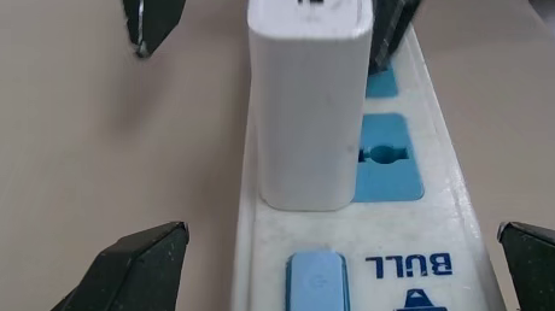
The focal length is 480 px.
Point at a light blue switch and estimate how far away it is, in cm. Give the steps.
Location: (316, 292)
Edges: (287, 292), (346, 292)
Span in pixels = 346 - 287 = 59 px
Actual span ≈ 1.2 cm
Depth = focal length · actual span / span in pixels = 480 · 1.2 / 59 = 9.8 cm
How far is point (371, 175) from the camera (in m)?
0.117
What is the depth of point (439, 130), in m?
0.128
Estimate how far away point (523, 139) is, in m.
0.175
